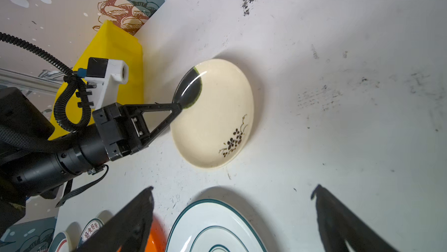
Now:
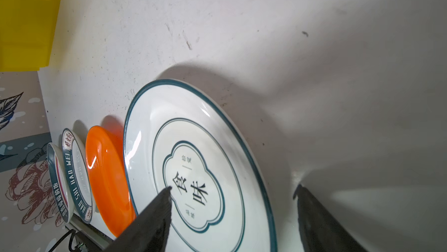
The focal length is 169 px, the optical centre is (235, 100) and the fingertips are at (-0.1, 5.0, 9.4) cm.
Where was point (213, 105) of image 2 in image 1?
[244, 220]
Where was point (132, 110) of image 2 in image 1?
[182, 216]
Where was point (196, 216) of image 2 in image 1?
out of view
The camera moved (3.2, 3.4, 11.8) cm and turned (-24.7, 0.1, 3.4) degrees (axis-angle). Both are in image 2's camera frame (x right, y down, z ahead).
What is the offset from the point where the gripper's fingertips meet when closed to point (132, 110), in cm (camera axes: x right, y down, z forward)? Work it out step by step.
Match in image 1: (182, 216)
Lens distortion: small
Without the rotation = (182, 216) rotated by (24.7, -0.1, -3.4) degrees = (194, 131)
Shift in x = 194 - 132 = 62 px
Pixels from centre = 194 - 235 = -41 px
Depth = (focal length · move right - pixels from centre · move ahead) / shift = (169 · 3.2 - (-41) · 11.8) / 62 = (540.8 - (-483.8)) / 62 = 1024.6 / 62 = 16.5 cm
Right of the camera = (x - centre x) · depth / focal length = (132 - 235) · 16.5 / 169 = -10.1 cm
Down from the camera = (y - centre y) · depth / focal length = (110 - 100) · 16.5 / 169 = 1.0 cm
Offset = (right, down, depth) - fingertips = (-10.1, 1.0, 16.5) - (-0.1, 5.0, 9.4) = (-10.0, -4.0, 7.1) cm
Between the fingers? no
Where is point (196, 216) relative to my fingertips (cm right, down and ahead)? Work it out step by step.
Match in image 1: out of view, so can't triangulate
Estimated depth ≈ 14.9 cm
Right of the camera ≈ -3.5 cm
Down from the camera ≈ 9.6 cm
Offset = (right, down, depth) - fingertips = (-3.5, 9.6, 14.9) - (-0.1, 5.0, 9.4) = (-3.4, 4.6, 5.5) cm
Between the fingers? no
